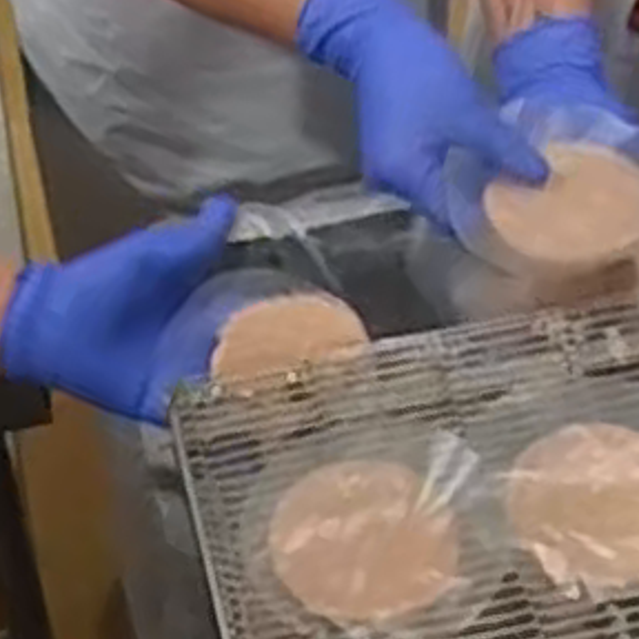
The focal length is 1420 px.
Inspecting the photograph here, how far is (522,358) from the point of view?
29.56 inches

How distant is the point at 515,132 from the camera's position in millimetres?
796

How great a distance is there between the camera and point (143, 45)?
1139 millimetres

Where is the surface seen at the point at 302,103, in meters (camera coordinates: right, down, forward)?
(-0.015, -0.172, 1.176)

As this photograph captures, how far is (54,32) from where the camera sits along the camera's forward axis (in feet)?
3.761

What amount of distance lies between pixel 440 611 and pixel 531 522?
6.1cm

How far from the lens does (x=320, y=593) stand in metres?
0.649

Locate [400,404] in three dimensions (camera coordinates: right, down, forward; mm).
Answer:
(41, 44, 733)

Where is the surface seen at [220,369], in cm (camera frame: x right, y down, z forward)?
(-5.2, 2.6, 75.8)

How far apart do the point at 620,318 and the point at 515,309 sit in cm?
5.4

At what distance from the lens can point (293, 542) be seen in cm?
66.4

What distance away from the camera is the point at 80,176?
1.325 meters

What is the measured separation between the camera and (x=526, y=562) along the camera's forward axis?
658 mm

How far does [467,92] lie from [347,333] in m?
0.144

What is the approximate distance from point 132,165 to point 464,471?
0.604 meters

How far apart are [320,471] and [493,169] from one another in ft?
0.701

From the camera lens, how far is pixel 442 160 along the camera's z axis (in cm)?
79.6

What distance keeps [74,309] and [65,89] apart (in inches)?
17.04
